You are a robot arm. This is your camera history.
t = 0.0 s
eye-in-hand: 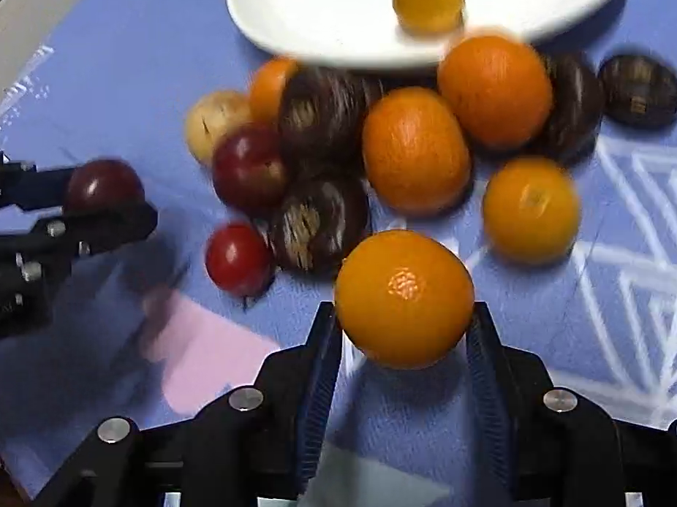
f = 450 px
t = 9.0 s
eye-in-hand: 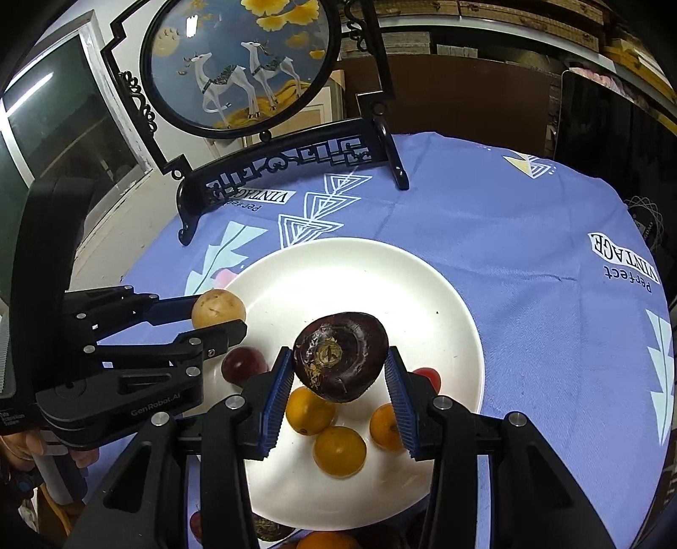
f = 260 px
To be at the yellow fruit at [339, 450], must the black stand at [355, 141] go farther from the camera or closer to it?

closer

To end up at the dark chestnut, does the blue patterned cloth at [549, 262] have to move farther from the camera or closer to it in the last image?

closer

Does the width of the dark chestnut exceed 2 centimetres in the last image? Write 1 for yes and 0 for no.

1

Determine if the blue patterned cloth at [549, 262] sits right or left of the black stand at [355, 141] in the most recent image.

right

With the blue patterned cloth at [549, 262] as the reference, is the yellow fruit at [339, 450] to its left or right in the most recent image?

left

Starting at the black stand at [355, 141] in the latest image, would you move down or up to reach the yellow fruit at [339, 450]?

down

